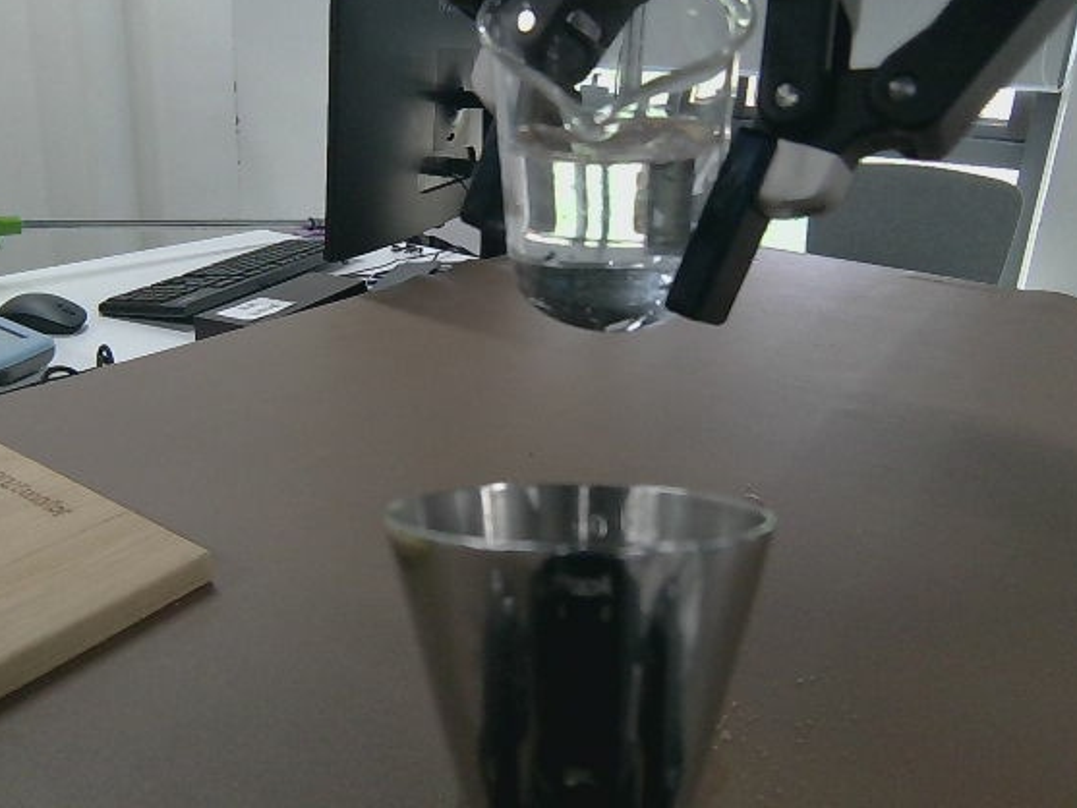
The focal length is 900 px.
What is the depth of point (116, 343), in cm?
105.7
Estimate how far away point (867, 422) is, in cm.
67.3
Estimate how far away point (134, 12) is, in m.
2.39
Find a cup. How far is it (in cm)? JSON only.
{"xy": [579, 642], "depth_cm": 12.5}
